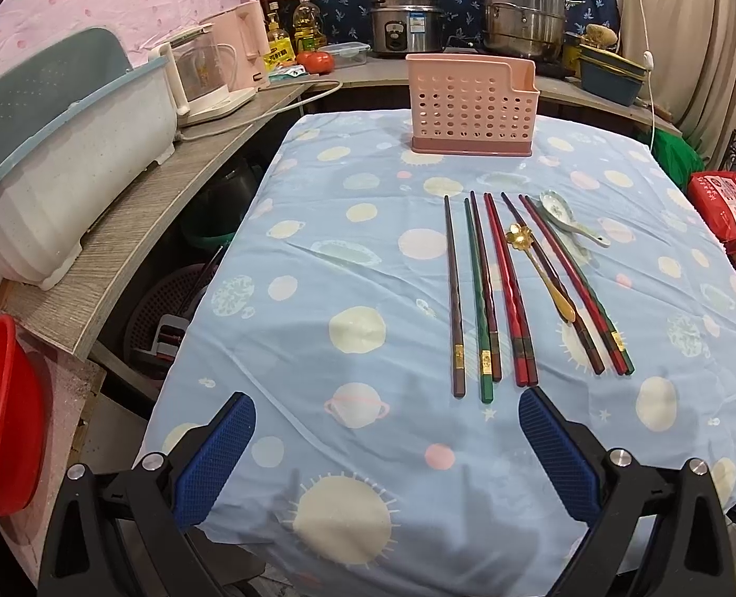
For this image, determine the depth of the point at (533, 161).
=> It's about 39.7 centimeters away.
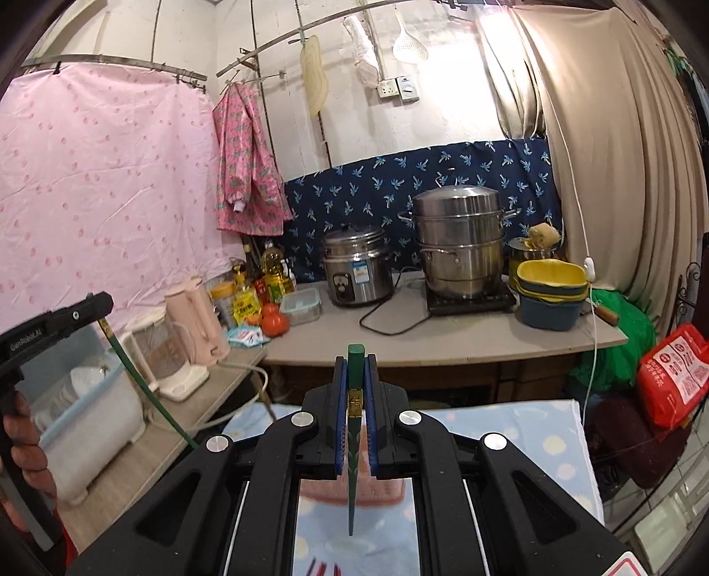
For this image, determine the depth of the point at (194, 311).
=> It's about 66.0 centimeters away.
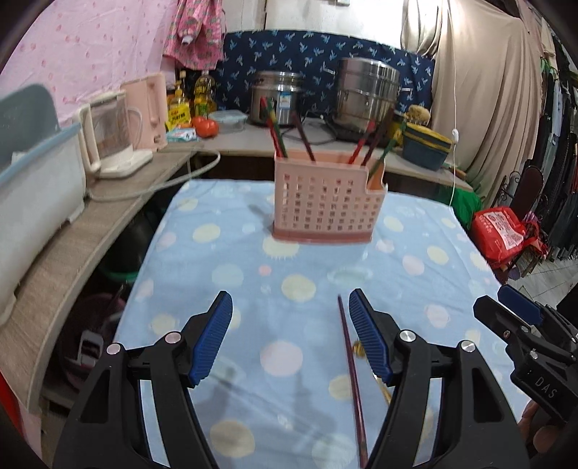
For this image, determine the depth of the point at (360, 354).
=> It's about 23.0 centimeters away.
